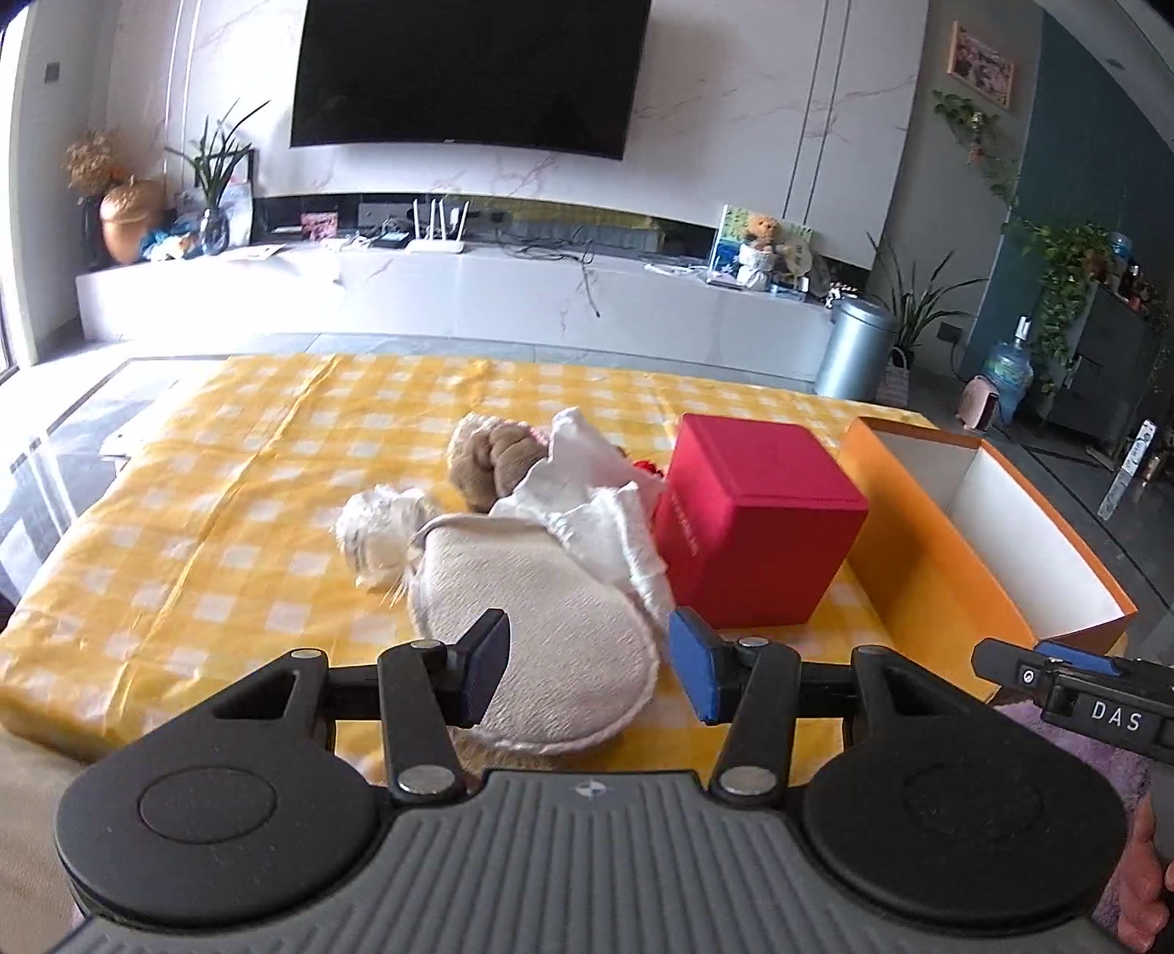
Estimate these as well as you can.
**Locate the brown plush toy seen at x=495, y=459 in 3D relative to the camera. Output x, y, z in centimeters, where the axes are x right, y down, z forward.**
(-6.2, -2.1, 36.1)

